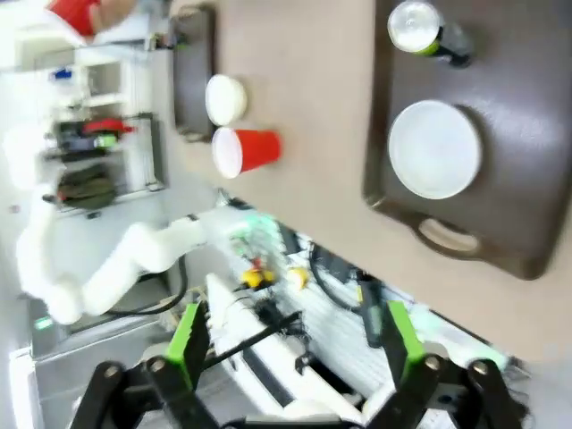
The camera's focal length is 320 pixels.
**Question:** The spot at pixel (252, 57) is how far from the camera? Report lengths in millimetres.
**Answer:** Estimated at 618 millimetres.

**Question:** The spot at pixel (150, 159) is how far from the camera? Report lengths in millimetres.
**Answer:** Estimated at 3873 millimetres.

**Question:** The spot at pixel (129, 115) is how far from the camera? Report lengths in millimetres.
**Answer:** Estimated at 3449 millimetres.

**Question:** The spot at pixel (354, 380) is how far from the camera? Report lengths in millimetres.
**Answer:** Estimated at 883 millimetres.

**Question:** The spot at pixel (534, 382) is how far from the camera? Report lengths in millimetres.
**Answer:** Estimated at 1003 millimetres.

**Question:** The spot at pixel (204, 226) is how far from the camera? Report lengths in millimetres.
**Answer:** Estimated at 1028 millimetres.

